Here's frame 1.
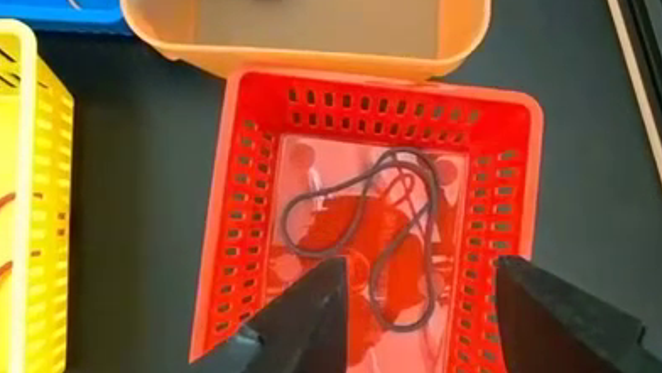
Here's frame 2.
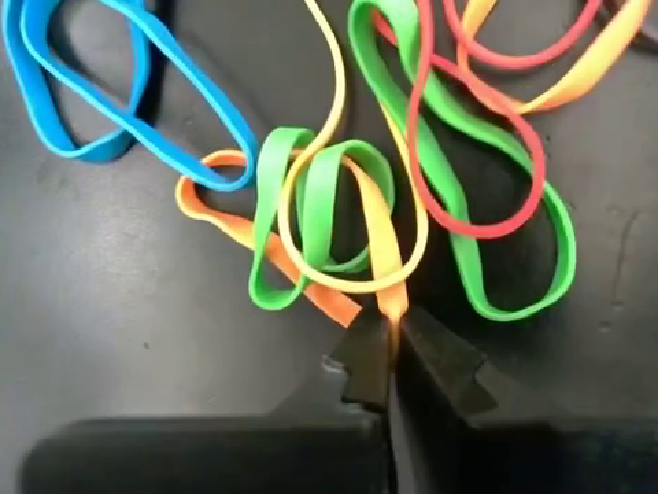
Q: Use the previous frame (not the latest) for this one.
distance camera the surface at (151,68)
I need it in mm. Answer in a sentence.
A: It's about 258 mm away.
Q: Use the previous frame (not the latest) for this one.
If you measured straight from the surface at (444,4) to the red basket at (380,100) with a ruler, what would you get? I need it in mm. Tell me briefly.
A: Approximately 68 mm.
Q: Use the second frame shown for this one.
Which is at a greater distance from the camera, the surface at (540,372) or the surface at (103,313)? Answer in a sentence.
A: I think the surface at (103,313).
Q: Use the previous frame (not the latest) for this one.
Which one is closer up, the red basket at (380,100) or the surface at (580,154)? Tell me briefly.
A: the red basket at (380,100)
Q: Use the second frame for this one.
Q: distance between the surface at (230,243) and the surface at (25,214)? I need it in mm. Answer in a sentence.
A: That's roughly 67 mm.
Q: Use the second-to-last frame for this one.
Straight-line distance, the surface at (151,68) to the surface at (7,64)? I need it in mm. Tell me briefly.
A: About 56 mm apart.
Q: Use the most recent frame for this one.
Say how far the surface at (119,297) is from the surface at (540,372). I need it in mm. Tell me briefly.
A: Around 109 mm.
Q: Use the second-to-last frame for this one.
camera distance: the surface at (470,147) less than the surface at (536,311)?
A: no
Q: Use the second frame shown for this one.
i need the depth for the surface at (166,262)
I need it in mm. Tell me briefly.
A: About 119 mm.
